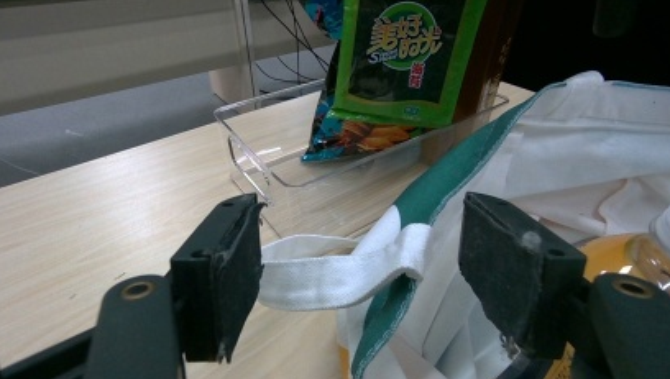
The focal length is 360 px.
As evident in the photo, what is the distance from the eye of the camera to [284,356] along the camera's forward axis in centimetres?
23.1

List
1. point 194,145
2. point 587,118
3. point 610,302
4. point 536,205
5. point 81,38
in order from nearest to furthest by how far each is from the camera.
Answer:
point 610,302 < point 587,118 < point 536,205 < point 194,145 < point 81,38

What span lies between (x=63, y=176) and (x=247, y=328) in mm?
297

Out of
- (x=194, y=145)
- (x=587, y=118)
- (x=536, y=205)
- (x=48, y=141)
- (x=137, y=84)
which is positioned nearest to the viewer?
(x=587, y=118)

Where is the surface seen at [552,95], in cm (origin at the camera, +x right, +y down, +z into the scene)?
(12.9, -5.5, 21.1)

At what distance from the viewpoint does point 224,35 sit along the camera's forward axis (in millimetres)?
1483

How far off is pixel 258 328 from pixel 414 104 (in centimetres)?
22.1

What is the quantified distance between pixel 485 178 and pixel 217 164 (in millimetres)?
286

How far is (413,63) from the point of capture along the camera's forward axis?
0.963 ft

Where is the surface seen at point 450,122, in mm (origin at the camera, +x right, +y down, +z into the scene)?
(105, -61, 324)

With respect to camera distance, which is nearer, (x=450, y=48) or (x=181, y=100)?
(x=450, y=48)

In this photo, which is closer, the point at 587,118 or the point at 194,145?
the point at 587,118

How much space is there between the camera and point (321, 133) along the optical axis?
37.7 cm

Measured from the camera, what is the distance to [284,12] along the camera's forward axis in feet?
5.10

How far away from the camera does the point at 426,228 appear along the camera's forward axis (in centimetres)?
14.3

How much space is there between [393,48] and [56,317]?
322mm

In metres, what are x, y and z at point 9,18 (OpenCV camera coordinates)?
(-0.982, -0.515, 1.072)

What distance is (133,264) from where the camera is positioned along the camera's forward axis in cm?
28.9

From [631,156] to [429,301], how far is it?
6.89 inches

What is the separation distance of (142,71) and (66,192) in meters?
1.20

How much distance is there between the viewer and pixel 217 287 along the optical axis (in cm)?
6.9

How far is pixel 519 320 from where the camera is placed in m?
0.08

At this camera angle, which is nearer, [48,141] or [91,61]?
[91,61]
